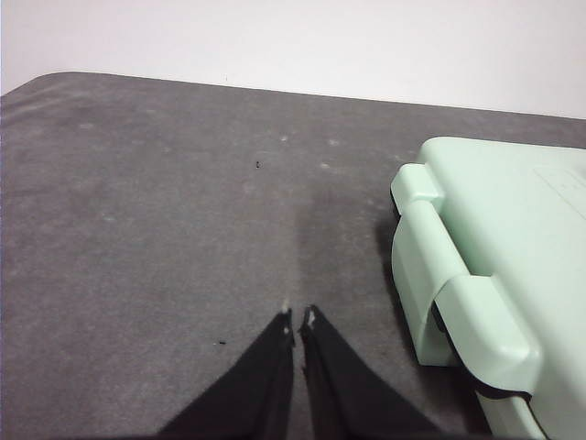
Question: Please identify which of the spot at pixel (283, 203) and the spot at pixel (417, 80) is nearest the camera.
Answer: the spot at pixel (283, 203)

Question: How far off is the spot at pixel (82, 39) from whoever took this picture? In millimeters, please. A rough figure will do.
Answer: 644 millimeters

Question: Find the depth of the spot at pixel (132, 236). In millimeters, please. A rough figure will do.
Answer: 330 millimeters

